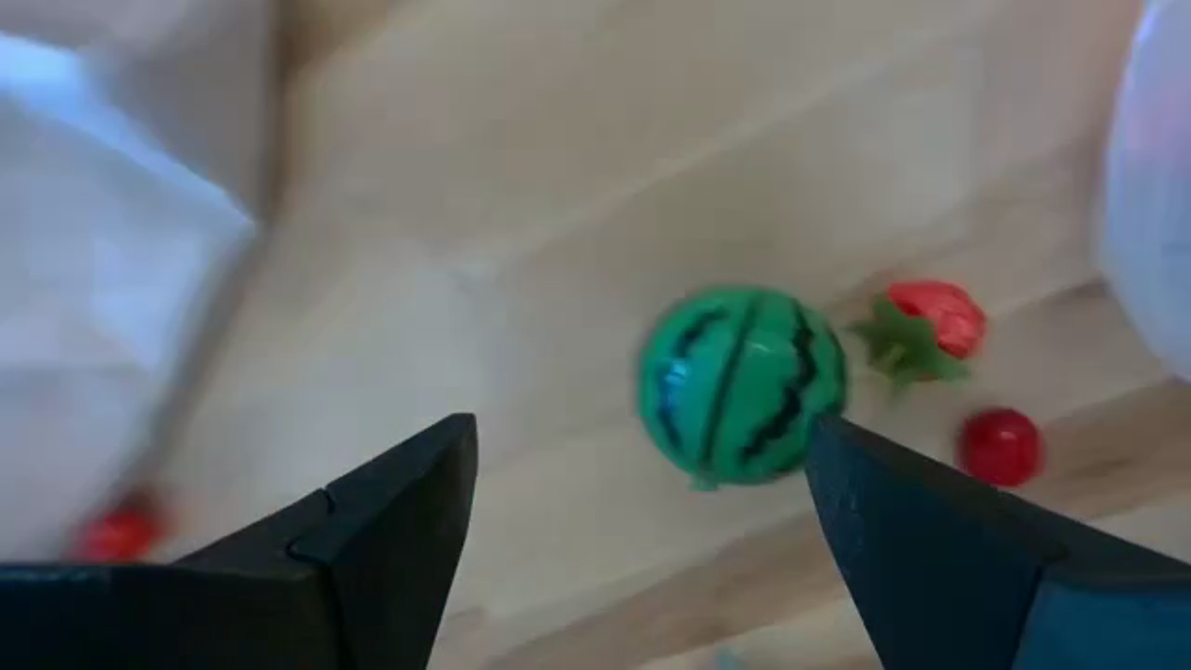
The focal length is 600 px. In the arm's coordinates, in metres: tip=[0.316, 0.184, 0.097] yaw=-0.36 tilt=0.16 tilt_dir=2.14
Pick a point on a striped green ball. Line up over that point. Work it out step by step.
Striped green ball: pixel (747, 380)
Spot straight below the gripper: (666, 352)
Gap right in the image ≈ 0.022 m
Gap up in the image ≈ -0.005 m
Image right, in the arm's axes = (cos(yaw), sin(yaw)) = (cos(-0.36), sin(-0.36)) = (0.936, -0.352)
Image up, in the arm's axes = (-sin(yaw), cos(yaw)) = (0.352, 0.936)
Move = gap right · image right + gap up · image up = 0.022 · (0.936, -0.352) + (-0.005) · (0.352, 0.936) = (0.019, -0.012) m
New position = tip + move = (0.316, 0.184) + (0.019, -0.012) = (0.335, 0.172) m
Length of the move = √(0.019² + (-0.012)²) = 0.022 m
Lined up to begin with (within 0.02 m)? 0.022 ≥ 0.02, so no
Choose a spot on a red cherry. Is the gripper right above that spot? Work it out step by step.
Red cherry: pixel (1000, 443)
Spot straight below the gripper: (666, 352)
Gap right in the image ≈ 0.110 m
Gap up in the image ≈ -0.037 m
Image right, in the arm's axes = (cos(yaw), sin(yaw)) = (cos(-0.36), sin(-0.36)) = (0.936, -0.352)
Image up, in the arm's axes = (-sin(yaw), cos(yaw)) = (0.352, 0.936)
Move = gap right · image right + gap up · image up = 0.110 · (0.936, -0.352) + (-0.037) · (0.352, 0.936) = (0.090, -0.073) m
New position = tip + move = (0.316, 0.184) + (0.090, -0.073) = (0.406, 0.111) m
Length of the move = √(0.090² + (-0.073)²) = 0.116 m
Lined up (within 0.02 m)? 0.116 ≥ 0.02, so no
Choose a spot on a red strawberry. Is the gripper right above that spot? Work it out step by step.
Red strawberry: pixel (931, 319)
Spot straight below the gripper: (666, 352)
Gap right in the image ≈ 0.079 m
Gap up in the image ≈ 0.007 m
Image right, in the arm's axes = (cos(yaw), sin(yaw)) = (cos(-0.36), sin(-0.36)) = (0.936, -0.352)
Image up, in the arm's axes = (-sin(yaw), cos(yaw)) = (0.352, 0.936)
Move = gap right · image right + gap up · image up = 0.079 · (0.936, -0.352) + 0.007 · (0.352, 0.936) = (0.076, -0.021) m
New position = tip + move = (0.316, 0.184) + (0.076, -0.021) = (0.392, 0.163) m
Length of the move = √(0.076² + (-0.021)²) = 0.079 m
Lined up (within 0.02 m)? 0.079 ≥ 0.02, so no
